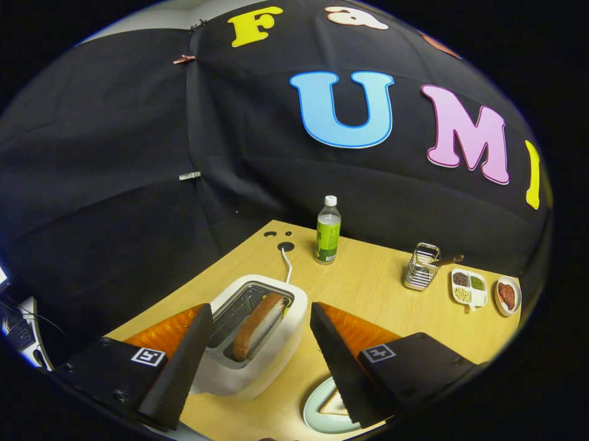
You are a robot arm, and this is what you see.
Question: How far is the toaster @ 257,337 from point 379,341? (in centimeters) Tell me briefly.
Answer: Estimated: 13.1 cm.

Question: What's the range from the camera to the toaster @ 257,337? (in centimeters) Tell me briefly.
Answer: About 16.6 cm from the camera.

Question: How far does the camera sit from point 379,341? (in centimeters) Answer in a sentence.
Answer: It's roughly 8.3 cm from the lens.

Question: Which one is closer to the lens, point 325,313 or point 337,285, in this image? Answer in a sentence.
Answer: Point 325,313 is the nearer one.

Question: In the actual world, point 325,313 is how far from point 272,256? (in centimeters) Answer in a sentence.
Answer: That's roughly 49.4 cm.

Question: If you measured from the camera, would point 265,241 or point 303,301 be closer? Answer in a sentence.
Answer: That would be point 303,301.

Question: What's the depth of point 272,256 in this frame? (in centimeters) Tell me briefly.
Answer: Approximately 60.7 cm.

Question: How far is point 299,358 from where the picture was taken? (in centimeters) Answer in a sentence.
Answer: It's roughly 29.7 cm from the lens.

